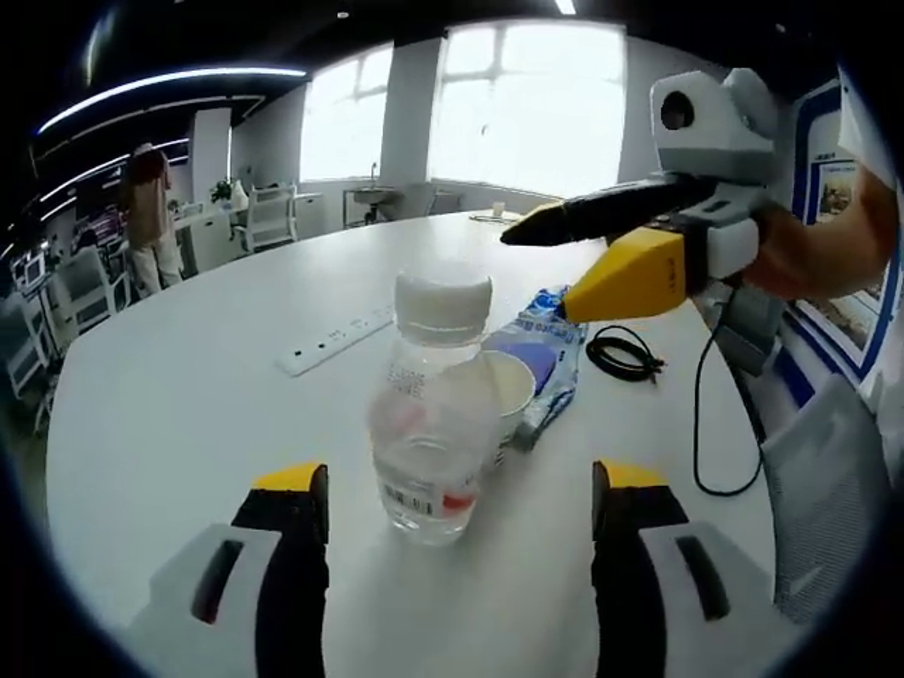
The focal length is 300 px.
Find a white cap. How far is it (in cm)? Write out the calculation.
Pixel: (444, 302)
Edges: (396, 303), (489, 303)
Size in the image = 489 - 396 = 93 px
Physical size ≈ 2.9 cm
Distance from the camera = focal length · physical size / size in the image = 300 · 2.9 / 93 = 9.4 cm
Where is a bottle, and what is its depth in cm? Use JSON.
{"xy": [434, 410], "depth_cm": 10.0}
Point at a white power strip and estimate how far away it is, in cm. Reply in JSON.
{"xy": [300, 359], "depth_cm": 32.3}
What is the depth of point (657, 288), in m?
0.089
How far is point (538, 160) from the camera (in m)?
2.125
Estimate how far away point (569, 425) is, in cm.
27.6
